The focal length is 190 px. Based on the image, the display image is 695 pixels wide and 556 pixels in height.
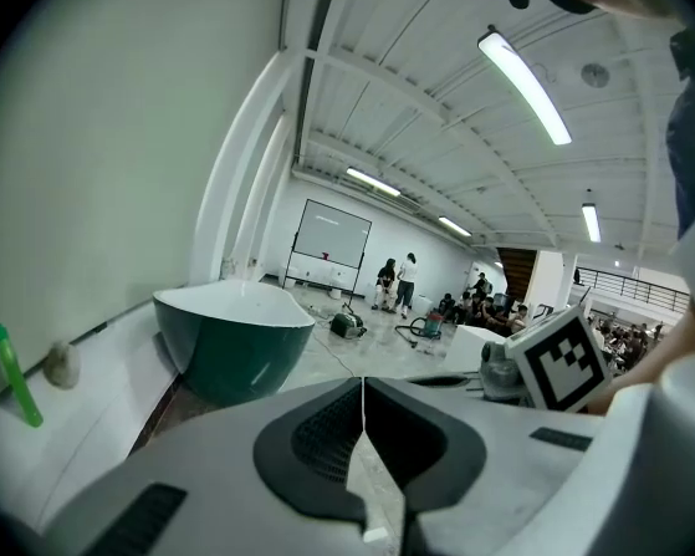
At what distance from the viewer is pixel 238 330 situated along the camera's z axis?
1.675ft

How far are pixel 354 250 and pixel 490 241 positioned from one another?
403.0cm

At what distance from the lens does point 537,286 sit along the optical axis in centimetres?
336.4

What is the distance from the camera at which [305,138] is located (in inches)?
111.74

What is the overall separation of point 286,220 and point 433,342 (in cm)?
402.8

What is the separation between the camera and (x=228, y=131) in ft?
3.52

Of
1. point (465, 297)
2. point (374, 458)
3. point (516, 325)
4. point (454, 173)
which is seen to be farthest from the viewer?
point (465, 297)

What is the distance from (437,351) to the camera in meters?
2.60

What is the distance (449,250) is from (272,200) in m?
4.44

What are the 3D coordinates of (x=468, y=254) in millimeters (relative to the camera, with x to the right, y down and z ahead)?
(3443, -712, 4797)

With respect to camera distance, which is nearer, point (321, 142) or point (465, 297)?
point (321, 142)

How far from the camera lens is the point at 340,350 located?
2.01 meters

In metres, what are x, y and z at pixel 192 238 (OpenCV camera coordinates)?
(-1.104, -0.290, 1.138)

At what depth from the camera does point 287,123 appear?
2142 millimetres

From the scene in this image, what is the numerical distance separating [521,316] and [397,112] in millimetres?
4711

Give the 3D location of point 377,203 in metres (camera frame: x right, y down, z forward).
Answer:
(0.701, -1.810, 4.366)

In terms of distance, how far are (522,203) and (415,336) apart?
9.650 ft

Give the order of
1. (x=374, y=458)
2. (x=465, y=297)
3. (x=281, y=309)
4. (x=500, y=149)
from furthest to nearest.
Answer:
(x=465, y=297) → (x=500, y=149) → (x=281, y=309) → (x=374, y=458)

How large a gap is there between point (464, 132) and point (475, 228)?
324.5 centimetres

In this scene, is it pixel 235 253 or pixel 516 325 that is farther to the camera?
pixel 516 325

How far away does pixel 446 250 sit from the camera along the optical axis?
15.525 ft

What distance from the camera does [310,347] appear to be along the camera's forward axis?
1.89 m

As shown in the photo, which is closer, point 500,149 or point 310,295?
point 500,149
